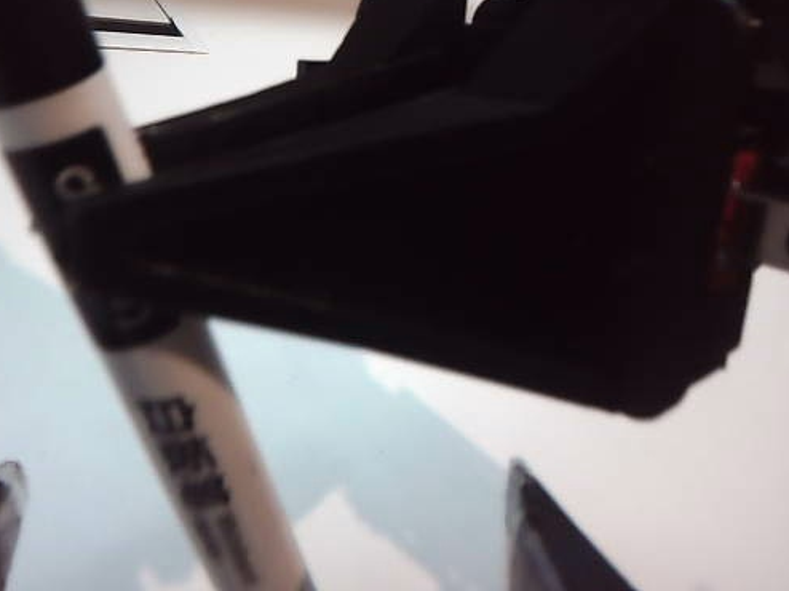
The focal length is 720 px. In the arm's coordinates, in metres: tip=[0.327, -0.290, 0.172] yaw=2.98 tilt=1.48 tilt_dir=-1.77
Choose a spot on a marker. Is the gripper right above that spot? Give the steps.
Marker: at (64, 130)
Where the gripper would land: (221, 548)
Error right in the image ~ -0.038 m
Error up in the image ~ 0.013 m
Image right, in the arm's axes = (cos(yaw), sin(yaw)) = (cos(2.98), sin(2.98)) = (-0.987, 0.161)
Image up, in the arm's axes = (-sin(yaw), cos(yaw)) = (-0.161, -0.987)
Move = error right * image right + error up * image up = -0.038 * (-0.987, 0.161) + 0.013 * (-0.161, -0.987) = (0.035, -0.019) m
New position = tip + move = (0.327, -0.290) + (0.035, -0.019) = (0.362, -0.309) m
Distance to move = sqrt(0.035**2 + (-0.019)**2) = 0.040 m
Lined up (within 0.02 m)? 0.040 >= 0.02, so no
